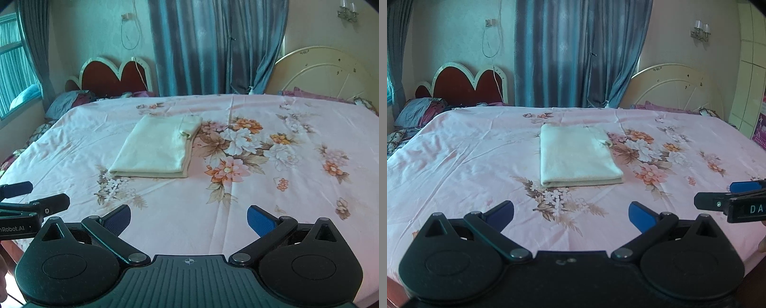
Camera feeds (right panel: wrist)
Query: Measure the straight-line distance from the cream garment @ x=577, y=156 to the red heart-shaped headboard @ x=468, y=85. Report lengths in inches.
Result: 75.7 in.
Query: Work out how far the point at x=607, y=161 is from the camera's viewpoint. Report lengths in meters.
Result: 0.429 m.
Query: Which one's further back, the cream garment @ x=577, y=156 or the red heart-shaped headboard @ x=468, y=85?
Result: The red heart-shaped headboard.
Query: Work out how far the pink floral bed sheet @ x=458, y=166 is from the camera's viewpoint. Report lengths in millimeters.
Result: 409 mm.
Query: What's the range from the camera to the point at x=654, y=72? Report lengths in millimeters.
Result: 1712 mm.
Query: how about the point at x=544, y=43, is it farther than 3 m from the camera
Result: No.
